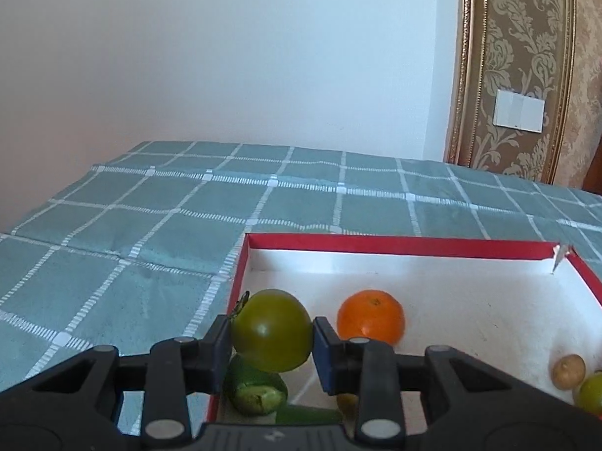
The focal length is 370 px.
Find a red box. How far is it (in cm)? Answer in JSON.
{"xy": [402, 246], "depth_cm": 29.6}
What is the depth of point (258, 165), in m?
0.545
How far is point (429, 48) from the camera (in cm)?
73.4
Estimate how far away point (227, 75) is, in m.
0.742
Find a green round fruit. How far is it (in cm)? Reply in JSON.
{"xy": [272, 329], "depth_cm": 13.0}
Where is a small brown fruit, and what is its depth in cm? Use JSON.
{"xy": [568, 371], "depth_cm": 17.4}
